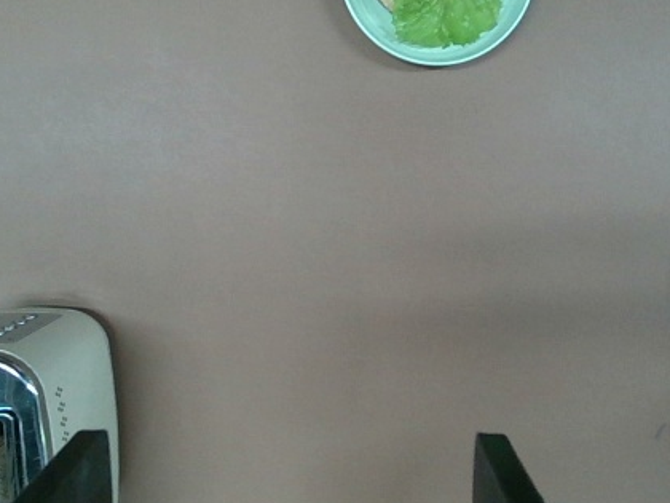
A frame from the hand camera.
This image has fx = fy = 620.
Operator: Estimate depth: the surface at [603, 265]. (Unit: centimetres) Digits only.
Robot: 66
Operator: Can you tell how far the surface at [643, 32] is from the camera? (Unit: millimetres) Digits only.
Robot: 635
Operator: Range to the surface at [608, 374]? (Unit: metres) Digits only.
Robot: 0.68
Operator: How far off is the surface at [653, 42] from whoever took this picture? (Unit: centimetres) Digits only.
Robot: 64
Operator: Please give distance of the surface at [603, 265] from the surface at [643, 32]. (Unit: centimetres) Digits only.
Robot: 25
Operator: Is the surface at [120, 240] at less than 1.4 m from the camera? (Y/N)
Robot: Y.
